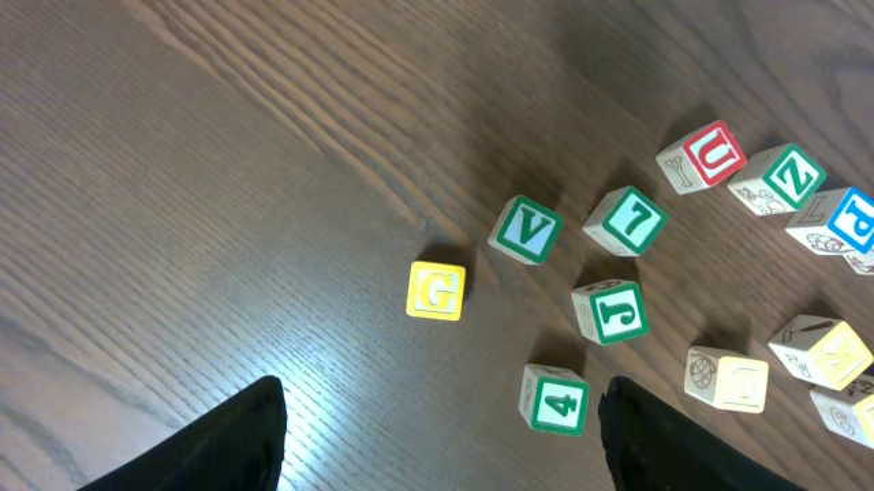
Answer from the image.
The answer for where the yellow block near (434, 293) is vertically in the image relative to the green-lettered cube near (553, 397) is up.
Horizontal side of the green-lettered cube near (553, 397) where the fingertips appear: left
